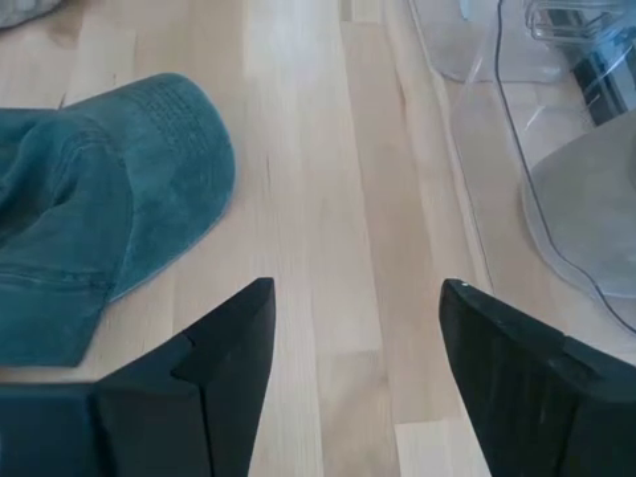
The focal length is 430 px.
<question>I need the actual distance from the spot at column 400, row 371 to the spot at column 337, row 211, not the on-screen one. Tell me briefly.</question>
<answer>Best guess: 12.6 cm.</answer>
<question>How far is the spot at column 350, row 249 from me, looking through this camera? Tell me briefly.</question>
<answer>32.4 cm, roughly.</answer>
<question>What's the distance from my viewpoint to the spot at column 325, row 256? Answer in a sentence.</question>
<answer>It's roughly 31.9 cm from the lens.</answer>
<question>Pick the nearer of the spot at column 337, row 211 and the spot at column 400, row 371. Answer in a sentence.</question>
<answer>It looks like the spot at column 400, row 371 is nearer.</answer>
